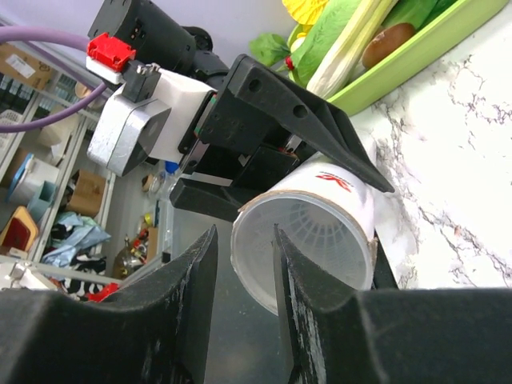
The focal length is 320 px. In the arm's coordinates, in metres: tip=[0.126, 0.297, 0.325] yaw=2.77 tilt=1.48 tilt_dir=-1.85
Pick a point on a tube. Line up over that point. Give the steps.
Tube: pixel (340, 200)
Going straight down, the gripper lands at: (245, 235)
Error right in the image ~ 0.041 m
Error up in the image ~ 0.010 m
Image right, in the arm's axes = (cos(yaw), sin(yaw)) = (cos(2.77), sin(2.77)) = (-0.932, 0.363)
Image up, in the arm's axes = (-sin(yaw), cos(yaw)) = (-0.363, -0.932)
Move = error right * image right + error up * image up = 0.041 * (-0.932, 0.363) + 0.010 * (-0.363, -0.932) = (-0.042, 0.006) m
Goal = tip + move = (0.126, 0.297) + (-0.042, 0.006) = (0.084, 0.303) m
Length of the move = sqrt((-0.042)**2 + 0.006**2) = 0.042 m
Lined up to begin with (within 0.02 m)? 0.042 >= 0.02, so no
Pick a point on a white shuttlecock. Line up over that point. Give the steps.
White shuttlecock: pixel (328, 232)
Going straight down, the gripper lands at: (245, 235)
Error right in the image ~ 0.007 m
Error up in the image ~ 0.021 m
Image right, in the arm's axes = (cos(yaw), sin(yaw)) = (cos(2.77), sin(2.77)) = (-0.932, 0.363)
Image up, in the arm's axes = (-sin(yaw), cos(yaw)) = (-0.363, -0.932)
Move = error right * image right + error up * image up = 0.007 * (-0.932, 0.363) + 0.021 * (-0.363, -0.932) = (-0.014, -0.017) m
Goal = tip + move = (0.126, 0.297) + (-0.014, -0.017) = (0.112, 0.280) m
Length of the move = sqrt((-0.014)**2 + (-0.017)**2) = 0.022 m
Lined up to begin with (within 0.02 m)? 0.022 >= 0.02, so no
